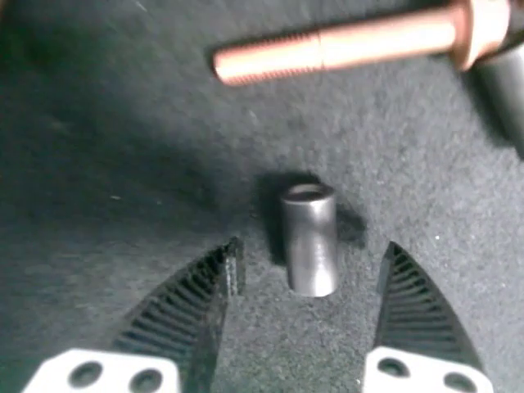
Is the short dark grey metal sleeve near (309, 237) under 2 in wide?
yes
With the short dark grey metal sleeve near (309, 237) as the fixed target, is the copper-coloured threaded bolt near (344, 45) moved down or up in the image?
down
